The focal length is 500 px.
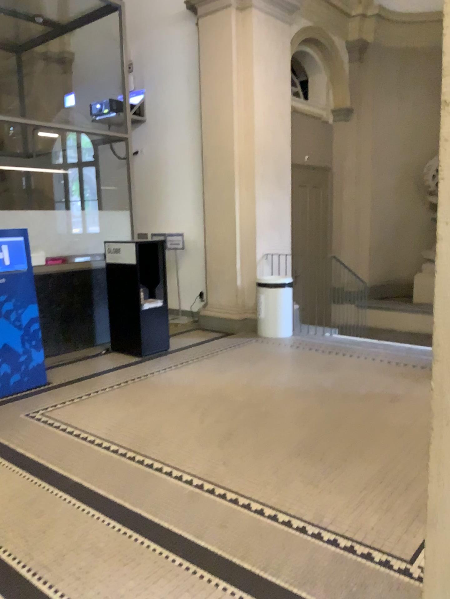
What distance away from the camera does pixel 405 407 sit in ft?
12.5

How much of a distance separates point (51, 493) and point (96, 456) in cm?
45

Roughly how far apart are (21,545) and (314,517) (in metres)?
1.36

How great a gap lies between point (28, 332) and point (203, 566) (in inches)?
115

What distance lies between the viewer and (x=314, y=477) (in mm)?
2791

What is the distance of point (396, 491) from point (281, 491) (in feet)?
1.96

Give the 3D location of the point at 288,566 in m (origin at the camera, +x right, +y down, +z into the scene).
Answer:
(0.26, 1.11, 2.08)

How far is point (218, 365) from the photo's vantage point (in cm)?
497

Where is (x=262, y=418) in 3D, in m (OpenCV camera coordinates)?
(0.27, 0.88, 3.64)

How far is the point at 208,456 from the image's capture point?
309 centimetres

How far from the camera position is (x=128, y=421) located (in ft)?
12.0

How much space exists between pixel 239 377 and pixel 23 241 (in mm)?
2281

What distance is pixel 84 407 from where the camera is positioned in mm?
3941

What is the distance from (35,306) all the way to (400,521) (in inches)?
146

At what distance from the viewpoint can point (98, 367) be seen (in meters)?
4.99

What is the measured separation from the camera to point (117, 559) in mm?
2158

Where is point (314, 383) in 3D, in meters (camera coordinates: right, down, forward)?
(0.77, 0.75, 4.38)

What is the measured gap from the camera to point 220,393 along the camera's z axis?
4.19m
